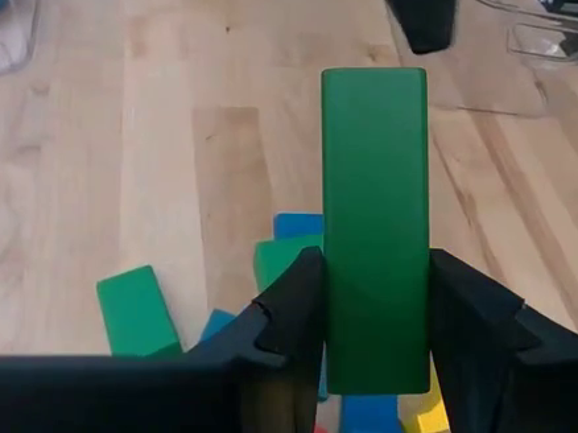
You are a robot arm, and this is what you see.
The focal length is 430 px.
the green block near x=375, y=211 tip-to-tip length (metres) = 0.072
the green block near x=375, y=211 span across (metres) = 0.023
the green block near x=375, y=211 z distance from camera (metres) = 0.095
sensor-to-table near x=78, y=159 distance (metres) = 0.269
